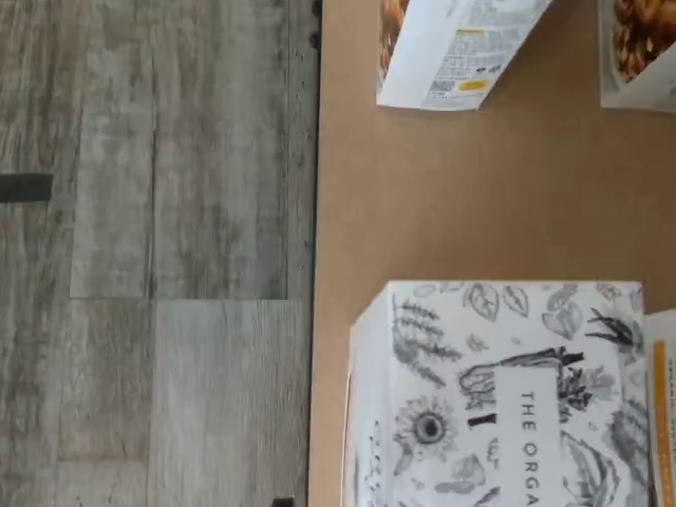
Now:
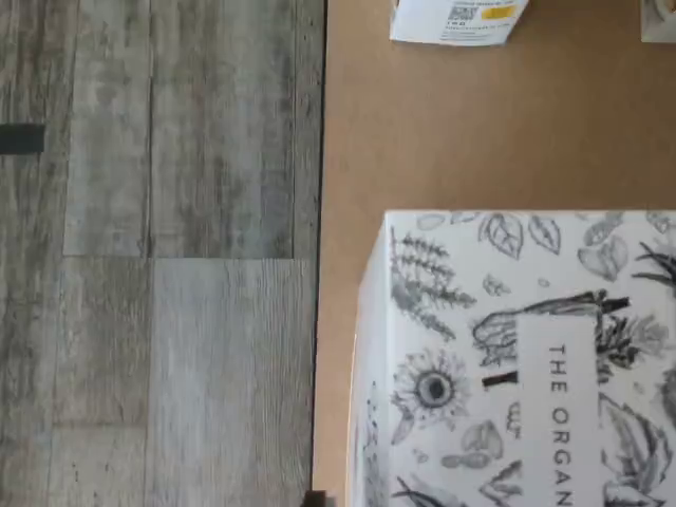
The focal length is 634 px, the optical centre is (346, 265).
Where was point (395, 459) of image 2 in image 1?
[397, 488]
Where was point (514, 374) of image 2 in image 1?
[493, 415]
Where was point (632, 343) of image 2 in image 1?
[586, 390]
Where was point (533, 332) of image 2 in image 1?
[508, 381]
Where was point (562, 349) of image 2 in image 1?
[531, 395]
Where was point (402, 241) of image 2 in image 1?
[402, 306]
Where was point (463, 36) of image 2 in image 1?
[442, 103]
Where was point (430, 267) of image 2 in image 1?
[424, 328]
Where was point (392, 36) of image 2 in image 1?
[378, 101]
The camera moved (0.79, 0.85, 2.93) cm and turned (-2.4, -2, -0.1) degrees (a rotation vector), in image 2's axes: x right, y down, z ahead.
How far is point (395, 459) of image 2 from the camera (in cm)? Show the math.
In image 1: (397, 488)
Lens distortion: small
Corrected for the turn = (397, 488) rotated by (2.4, 2, 0.1) degrees = (418, 459)
Disparity in x = 418 − 395 = 23 px
Pixels from centre = 418 − 346 = 72 px
Depth = (focal length × move right − pixels from centre × move ahead) / disparity = (634 × 0.79 − 72 × 2.93) / 23 = (500.86 − 210.96) / 23 = 289.9 / 23 = 12.6 cm
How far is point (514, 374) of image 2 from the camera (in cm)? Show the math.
In image 1: (493, 415)
Lens distortion: small
Corrected for the turn = (493, 415) rotated by (2.4, 2, 0.1) degrees = (515, 389)
Disparity in y = 389 − 374 = 15 px
Pixels from centre = 389 − 265 = 124 px
Depth = (focal length × move down − pixels from centre × move ahead) / disparity = (634 × 0.85 − 124 × 2.93) / 15 = (538.9 − 363.32) / 15 = 175.58 / 15 = 11.7 cm
